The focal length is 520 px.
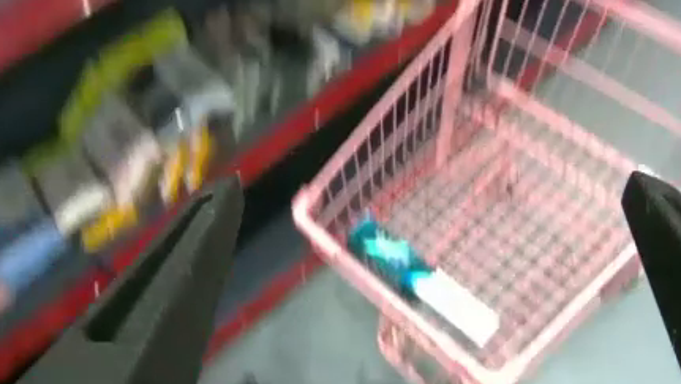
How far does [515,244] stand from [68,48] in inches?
41.39

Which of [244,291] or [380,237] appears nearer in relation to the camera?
[380,237]

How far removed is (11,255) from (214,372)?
57.6cm

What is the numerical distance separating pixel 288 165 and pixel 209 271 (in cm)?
126.8

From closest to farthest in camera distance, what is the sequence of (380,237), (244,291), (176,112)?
(380,237) < (176,112) < (244,291)

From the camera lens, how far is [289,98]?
991mm

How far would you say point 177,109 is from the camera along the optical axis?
0.899 m

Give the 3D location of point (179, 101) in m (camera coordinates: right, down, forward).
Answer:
(-0.272, -0.149, 0.904)

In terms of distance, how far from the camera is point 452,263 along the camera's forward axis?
1306 mm

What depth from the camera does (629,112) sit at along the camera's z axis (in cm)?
140.6

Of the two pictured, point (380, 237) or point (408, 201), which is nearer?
point (380, 237)

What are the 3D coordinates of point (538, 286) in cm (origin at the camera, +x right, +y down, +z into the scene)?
(48.7, 23.8, 124.3)

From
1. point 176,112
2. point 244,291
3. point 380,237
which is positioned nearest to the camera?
point 380,237

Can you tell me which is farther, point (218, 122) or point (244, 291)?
point (244, 291)

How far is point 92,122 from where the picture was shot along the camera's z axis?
3.258ft

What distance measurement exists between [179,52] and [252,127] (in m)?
0.184

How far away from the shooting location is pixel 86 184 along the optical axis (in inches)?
37.40

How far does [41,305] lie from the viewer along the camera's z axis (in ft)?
3.006

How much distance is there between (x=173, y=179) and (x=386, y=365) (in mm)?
671

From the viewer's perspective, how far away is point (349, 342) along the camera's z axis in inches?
50.39

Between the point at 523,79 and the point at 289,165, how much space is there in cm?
70.1

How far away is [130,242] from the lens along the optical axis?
3.044ft

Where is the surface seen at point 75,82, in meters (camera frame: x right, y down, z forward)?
(-0.499, -0.204, 1.029)
